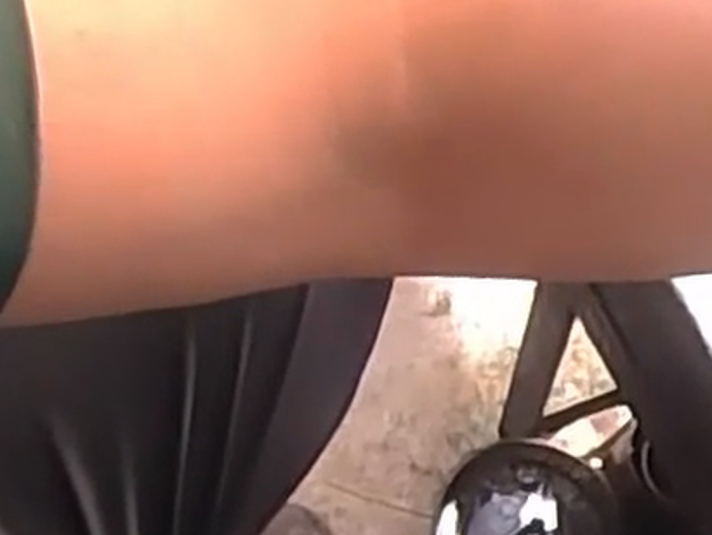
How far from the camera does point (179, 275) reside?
29.4 cm

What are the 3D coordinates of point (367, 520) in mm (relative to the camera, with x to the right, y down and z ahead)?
(9, 202, 956)

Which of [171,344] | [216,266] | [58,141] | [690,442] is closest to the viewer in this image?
[58,141]

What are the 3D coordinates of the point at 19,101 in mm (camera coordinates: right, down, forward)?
(-72, -35, 265)

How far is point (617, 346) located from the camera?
65.8cm

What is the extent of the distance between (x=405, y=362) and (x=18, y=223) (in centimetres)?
76.8

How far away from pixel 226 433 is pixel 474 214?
29.5 cm

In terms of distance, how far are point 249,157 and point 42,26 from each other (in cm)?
5.2

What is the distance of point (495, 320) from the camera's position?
103.9 centimetres

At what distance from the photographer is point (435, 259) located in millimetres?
317

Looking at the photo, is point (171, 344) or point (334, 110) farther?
point (171, 344)

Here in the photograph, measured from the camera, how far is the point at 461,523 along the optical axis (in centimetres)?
82.6

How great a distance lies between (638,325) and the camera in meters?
0.64

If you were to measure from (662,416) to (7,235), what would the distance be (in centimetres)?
47.1

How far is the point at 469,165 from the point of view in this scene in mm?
291

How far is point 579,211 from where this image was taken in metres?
0.29

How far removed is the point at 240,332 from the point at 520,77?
0.31m

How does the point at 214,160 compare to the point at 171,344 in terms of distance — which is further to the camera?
the point at 171,344

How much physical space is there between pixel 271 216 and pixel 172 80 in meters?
0.04

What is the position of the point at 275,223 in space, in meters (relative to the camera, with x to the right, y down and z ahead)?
(-0.019, -0.011, 0.292)

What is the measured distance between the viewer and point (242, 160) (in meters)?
0.28

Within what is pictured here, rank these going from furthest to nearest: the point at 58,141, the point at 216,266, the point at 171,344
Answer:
the point at 171,344 → the point at 216,266 → the point at 58,141
